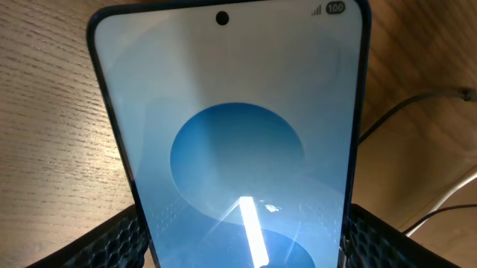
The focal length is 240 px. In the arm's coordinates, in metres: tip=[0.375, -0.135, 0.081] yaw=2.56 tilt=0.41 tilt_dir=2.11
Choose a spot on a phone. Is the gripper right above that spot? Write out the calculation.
Phone: at (231, 75)
Spot straight below the gripper: (238, 219)
Error right in the picture ≈ 0.001 m
Error up in the picture ≈ 0.057 m
Picture right, in the arm's axes = (cos(yaw), sin(yaw)) = (cos(2.56), sin(2.56)) = (-0.836, 0.549)
Picture up, in the arm's axes = (-sin(yaw), cos(yaw)) = (-0.549, -0.836)
Move = error right * picture right + error up * picture up = 0.001 * (-0.836, 0.549) + 0.057 * (-0.549, -0.836) = (-0.032, -0.047) m
Goal = tip + move = (0.375, -0.135) + (-0.032, -0.047) = (0.343, -0.182) m
Length of the move = sqrt((-0.032)^2 + (-0.047)^2) = 0.057 m
Lined up (within 0.02 m)? 0.057 >= 0.02, so no
